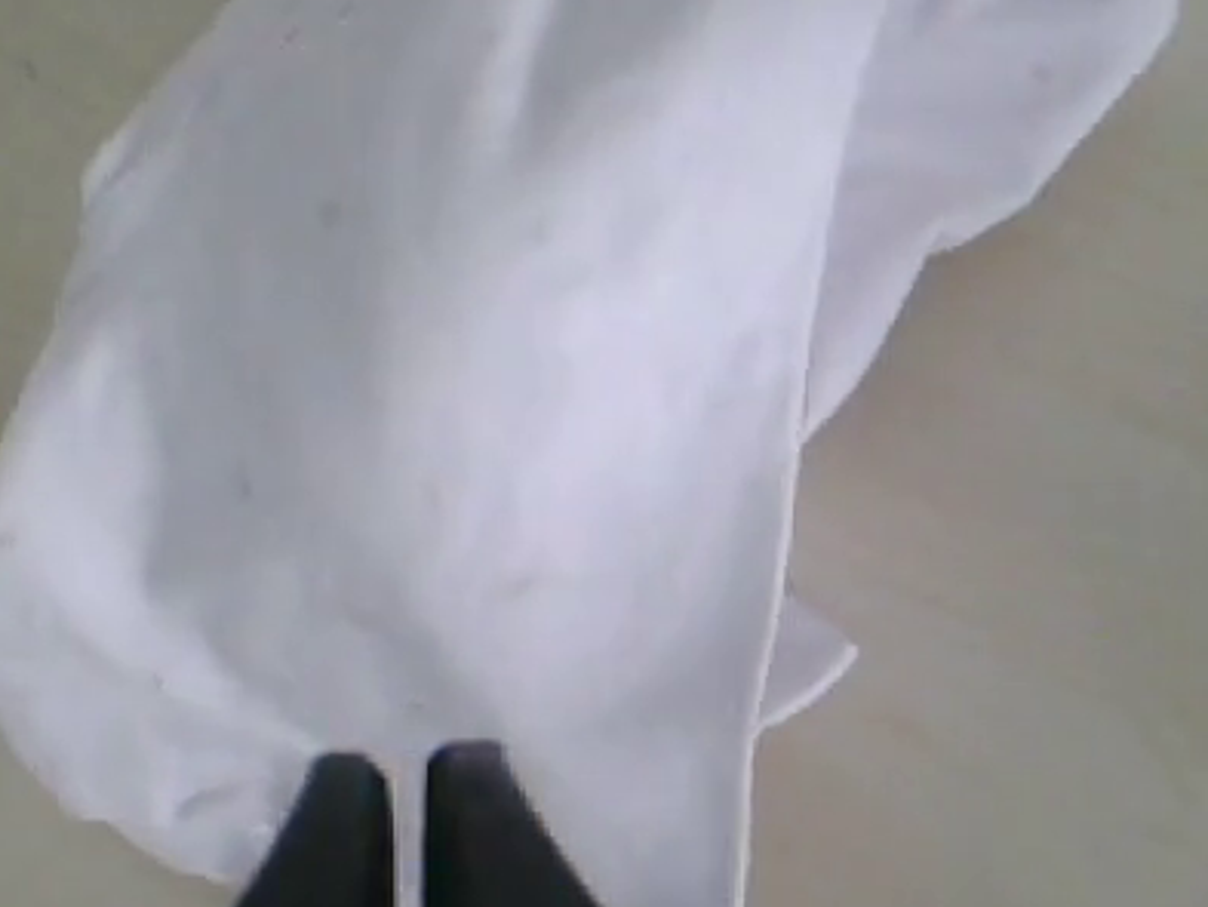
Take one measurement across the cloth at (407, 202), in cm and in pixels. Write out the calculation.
Real span ≈ 13.2 cm
Opposite edges: (158, 92), (844, 395)
Span in pixels = √((844 − 158)² + (395 − 92)²) = 750 px
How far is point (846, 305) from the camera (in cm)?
26.2
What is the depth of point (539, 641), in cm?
21.3
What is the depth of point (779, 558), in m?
0.206
